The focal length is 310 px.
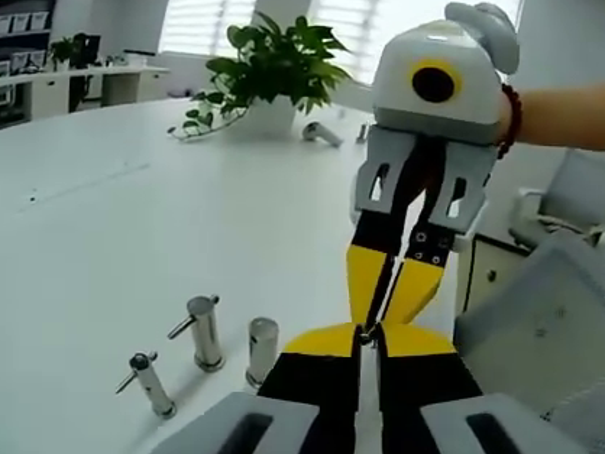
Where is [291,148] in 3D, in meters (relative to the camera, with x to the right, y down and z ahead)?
(-0.032, -0.208, 0.797)

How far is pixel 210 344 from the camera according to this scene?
211 mm

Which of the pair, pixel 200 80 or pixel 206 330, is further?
pixel 200 80

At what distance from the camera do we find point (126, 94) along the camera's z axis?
2.743 metres

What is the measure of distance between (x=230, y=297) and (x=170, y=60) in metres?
4.053

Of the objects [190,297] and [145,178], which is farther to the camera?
[145,178]

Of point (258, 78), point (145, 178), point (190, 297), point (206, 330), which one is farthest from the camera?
point (258, 78)

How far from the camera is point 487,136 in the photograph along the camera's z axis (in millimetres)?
145

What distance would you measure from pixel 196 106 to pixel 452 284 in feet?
3.639

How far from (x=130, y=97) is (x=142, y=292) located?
3.290 m

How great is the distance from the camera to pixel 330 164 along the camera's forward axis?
2.433ft

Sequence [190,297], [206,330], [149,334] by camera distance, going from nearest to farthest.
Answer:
[206,330], [149,334], [190,297]

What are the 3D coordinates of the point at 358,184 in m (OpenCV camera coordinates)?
(0.032, -0.025, 0.173)

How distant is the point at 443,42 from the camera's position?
0.116 m

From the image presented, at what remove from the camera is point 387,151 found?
174mm

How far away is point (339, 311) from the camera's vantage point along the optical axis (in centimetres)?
30.7

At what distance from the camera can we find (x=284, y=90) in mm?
763

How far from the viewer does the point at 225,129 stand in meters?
0.854

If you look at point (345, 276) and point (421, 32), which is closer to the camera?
point (421, 32)

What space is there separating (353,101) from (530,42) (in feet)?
4.954

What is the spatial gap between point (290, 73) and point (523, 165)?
6.594 ft

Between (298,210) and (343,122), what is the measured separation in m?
0.946

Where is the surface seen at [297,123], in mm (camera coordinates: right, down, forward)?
(-26, -383, 1099)
